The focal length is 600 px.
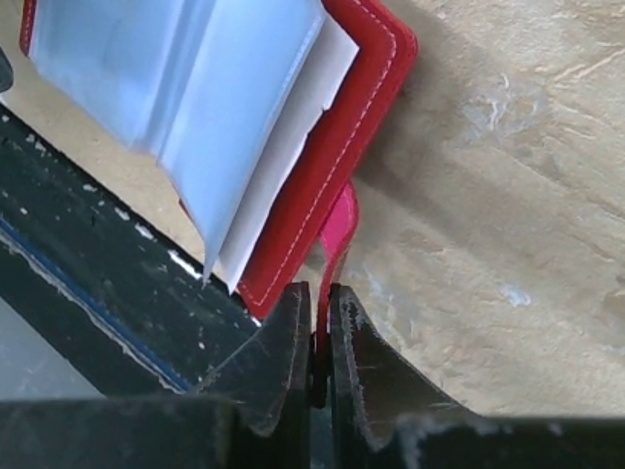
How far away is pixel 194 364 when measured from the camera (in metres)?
0.263

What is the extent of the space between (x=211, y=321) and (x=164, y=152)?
0.074 m

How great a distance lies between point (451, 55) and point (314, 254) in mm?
81

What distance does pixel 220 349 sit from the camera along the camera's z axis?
24.9cm

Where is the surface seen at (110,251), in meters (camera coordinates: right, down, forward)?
(-0.089, 0.007, 0.267)

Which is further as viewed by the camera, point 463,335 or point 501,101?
point 463,335

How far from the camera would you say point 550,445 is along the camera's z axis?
0.105ft

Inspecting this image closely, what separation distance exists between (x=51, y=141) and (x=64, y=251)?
0.174 ft

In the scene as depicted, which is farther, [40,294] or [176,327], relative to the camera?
[40,294]

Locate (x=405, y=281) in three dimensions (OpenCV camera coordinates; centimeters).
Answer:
(3.0, 1.5, 19.1)

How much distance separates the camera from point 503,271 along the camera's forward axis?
17.1 centimetres

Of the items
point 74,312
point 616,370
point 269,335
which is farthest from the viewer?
point 74,312

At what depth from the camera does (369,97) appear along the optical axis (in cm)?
14.8

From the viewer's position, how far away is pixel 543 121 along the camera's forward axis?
14.9 cm

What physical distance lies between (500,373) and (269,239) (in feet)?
0.269

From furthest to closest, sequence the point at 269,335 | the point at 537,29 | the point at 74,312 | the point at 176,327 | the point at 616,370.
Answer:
the point at 74,312 > the point at 176,327 > the point at 616,370 > the point at 537,29 > the point at 269,335

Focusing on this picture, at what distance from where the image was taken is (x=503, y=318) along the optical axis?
17.6cm

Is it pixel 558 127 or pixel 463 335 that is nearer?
pixel 558 127

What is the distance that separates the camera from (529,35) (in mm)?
143

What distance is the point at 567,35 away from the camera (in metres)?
0.139

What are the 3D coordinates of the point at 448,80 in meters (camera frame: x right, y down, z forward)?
(0.036, -0.041, 0.159)

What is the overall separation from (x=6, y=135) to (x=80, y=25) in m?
0.096

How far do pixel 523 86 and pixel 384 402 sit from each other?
4.03 inches
